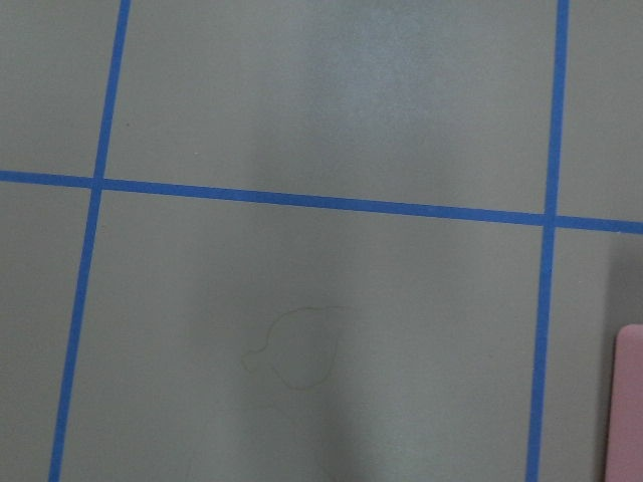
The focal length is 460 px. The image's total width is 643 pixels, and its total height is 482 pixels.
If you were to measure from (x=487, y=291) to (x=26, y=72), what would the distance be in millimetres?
469

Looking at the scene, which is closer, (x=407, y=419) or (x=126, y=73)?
(x=407, y=419)

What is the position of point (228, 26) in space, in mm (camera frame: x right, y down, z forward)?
(-87, -196, 428)

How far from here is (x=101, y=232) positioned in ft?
1.380

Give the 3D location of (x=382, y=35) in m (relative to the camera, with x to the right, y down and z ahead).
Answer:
(0.053, -0.183, 0.415)

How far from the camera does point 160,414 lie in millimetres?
401

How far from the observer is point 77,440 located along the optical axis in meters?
0.405

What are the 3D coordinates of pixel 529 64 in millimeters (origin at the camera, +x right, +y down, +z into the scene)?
(180, -152, 403)

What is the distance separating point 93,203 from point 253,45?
0.205m

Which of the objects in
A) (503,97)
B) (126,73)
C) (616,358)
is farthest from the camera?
(126,73)

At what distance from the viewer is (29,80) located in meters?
0.438

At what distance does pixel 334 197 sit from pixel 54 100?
279 millimetres

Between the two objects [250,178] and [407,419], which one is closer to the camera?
[407,419]

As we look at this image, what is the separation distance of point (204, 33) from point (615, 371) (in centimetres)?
45.6

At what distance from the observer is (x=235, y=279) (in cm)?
40.7

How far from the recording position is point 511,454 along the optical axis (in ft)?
1.239

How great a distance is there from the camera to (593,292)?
1.257ft

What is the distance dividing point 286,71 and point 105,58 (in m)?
0.172

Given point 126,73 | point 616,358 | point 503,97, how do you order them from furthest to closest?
point 126,73, point 503,97, point 616,358

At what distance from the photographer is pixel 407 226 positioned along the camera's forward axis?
0.400m

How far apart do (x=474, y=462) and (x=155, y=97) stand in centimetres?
42.2

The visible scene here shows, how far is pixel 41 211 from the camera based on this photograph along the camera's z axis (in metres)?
0.427
